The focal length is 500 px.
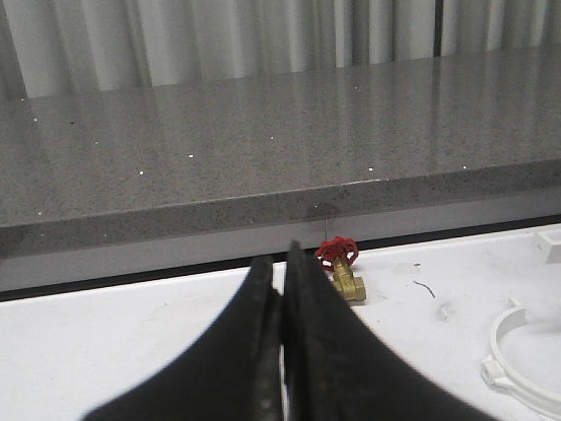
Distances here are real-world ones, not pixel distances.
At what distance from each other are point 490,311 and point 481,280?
5.3 cm

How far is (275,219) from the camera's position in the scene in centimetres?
59.9

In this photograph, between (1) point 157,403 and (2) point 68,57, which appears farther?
(2) point 68,57

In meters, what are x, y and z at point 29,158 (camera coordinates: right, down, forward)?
(-0.375, -0.078, 0.753)

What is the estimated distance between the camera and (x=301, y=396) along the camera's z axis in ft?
0.287

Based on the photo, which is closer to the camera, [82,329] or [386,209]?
[82,329]

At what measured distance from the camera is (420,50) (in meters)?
1.165

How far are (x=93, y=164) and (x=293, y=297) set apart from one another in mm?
665

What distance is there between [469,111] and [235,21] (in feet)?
1.774

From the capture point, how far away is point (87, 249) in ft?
1.936

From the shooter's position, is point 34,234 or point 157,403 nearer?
point 157,403

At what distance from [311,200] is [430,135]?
23.1cm

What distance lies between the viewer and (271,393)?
82 mm

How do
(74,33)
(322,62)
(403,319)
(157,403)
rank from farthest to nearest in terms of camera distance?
(322,62)
(74,33)
(403,319)
(157,403)

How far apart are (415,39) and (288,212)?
0.755 metres

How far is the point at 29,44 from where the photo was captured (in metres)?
1.046

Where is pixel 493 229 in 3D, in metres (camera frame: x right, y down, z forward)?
(0.273, 0.024, 0.641)

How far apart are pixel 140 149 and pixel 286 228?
0.284m

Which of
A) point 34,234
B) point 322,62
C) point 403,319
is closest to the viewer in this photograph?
point 403,319

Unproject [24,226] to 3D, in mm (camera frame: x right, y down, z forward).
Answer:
(-285, 17, 566)

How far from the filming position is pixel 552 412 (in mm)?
399

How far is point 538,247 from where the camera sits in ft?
1.982

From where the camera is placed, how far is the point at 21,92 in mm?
1132
